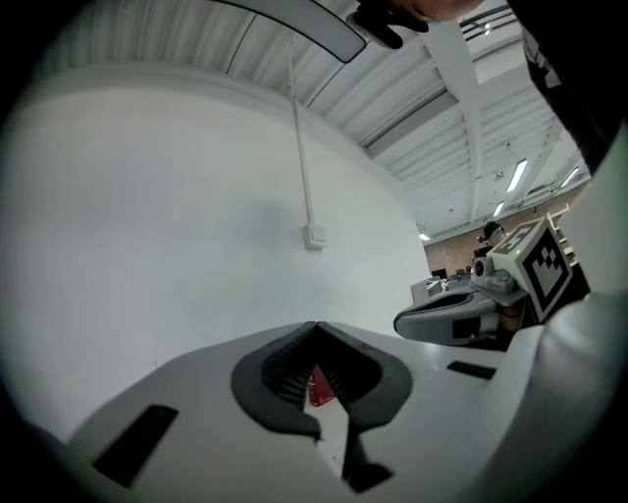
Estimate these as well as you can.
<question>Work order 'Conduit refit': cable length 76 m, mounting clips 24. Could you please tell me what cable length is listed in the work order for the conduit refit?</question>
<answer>The listed cable length is 76 m.</answer>
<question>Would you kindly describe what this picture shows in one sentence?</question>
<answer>A wide-angle view past black gripper jaws shows a dark red object between them, a plain white wall with a small switch-like box and a conduit, and, on the right, a gray device with a black-and-white patterned marker in a room with a ribbed ceiling.</answer>
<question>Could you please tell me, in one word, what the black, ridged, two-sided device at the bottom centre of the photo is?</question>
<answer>Gripper</answer>
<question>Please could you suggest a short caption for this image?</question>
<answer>Fisheye view from a gripper facing a white wall</answer>
<question>Let me know the depth of the surface at 281,289.</question>
<answer>~17.5 in.</answer>
